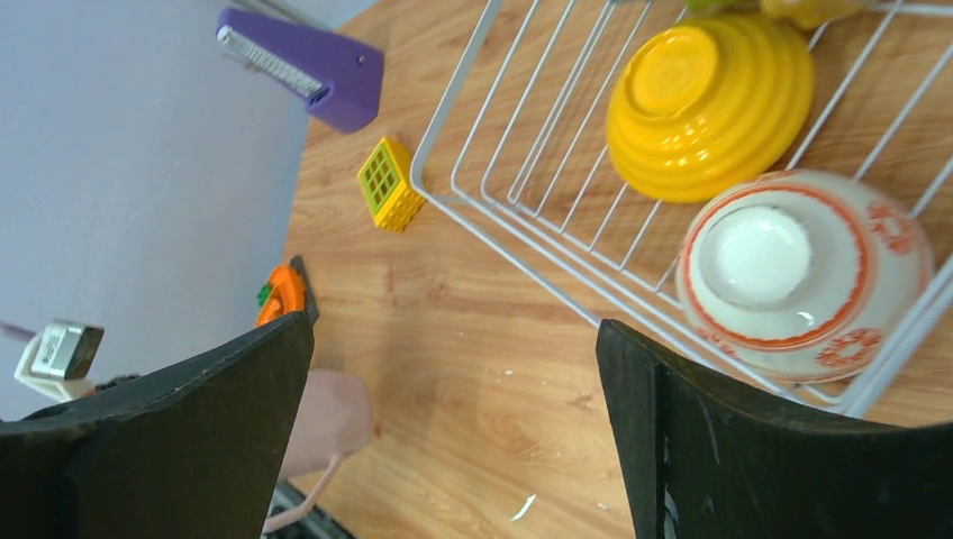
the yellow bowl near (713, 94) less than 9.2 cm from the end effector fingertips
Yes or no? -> No
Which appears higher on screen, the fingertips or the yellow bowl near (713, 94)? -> The yellow bowl near (713, 94) is higher in the image.
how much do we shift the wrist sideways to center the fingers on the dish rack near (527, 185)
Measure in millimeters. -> 56 mm right, approximately.
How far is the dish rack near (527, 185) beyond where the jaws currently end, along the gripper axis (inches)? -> Around 10.1 in to go.
